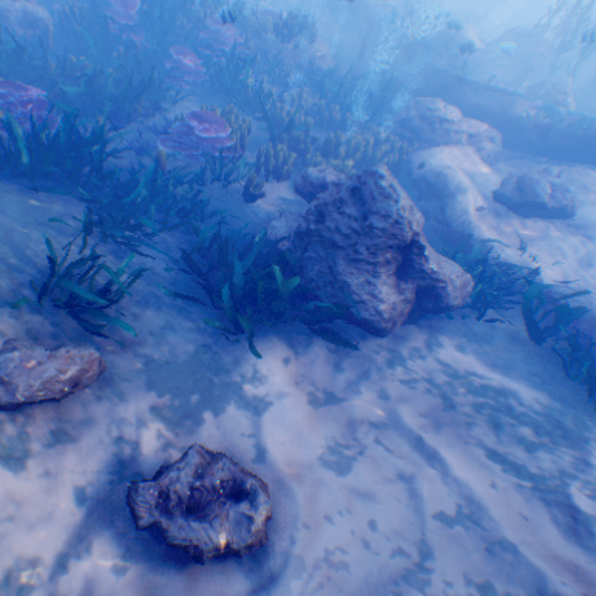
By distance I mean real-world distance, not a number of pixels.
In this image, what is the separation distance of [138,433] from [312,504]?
189 centimetres

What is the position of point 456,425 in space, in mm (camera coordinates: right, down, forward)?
(1765, 1438, 5967)

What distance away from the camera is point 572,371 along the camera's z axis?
24.9 feet

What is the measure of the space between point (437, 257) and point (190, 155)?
17.5 feet

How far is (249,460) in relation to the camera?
521 centimetres

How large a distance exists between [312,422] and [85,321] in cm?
283

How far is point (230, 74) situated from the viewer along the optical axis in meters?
13.1

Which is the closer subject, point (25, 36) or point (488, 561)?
point (488, 561)

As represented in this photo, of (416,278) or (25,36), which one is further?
(25,36)

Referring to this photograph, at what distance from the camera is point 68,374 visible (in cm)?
460

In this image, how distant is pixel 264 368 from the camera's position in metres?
6.39

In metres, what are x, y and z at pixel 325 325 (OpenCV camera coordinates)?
(0.35, 0.38, 7.35)

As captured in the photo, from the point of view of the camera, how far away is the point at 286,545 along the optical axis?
4.50m

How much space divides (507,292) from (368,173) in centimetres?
379

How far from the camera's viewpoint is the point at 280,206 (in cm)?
965

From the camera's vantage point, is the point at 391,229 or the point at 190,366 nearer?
the point at 190,366

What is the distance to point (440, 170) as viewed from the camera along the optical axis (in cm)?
1126

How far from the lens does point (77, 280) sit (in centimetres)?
618

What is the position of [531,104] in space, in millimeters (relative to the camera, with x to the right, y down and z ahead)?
(6076, -5157, 13562)

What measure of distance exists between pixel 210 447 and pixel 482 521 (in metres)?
2.67

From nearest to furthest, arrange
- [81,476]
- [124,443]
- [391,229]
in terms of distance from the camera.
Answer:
1. [81,476]
2. [124,443]
3. [391,229]

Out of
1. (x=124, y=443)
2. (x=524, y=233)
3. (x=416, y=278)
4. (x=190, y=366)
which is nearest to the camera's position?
(x=124, y=443)

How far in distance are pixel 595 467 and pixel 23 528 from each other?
5.50m
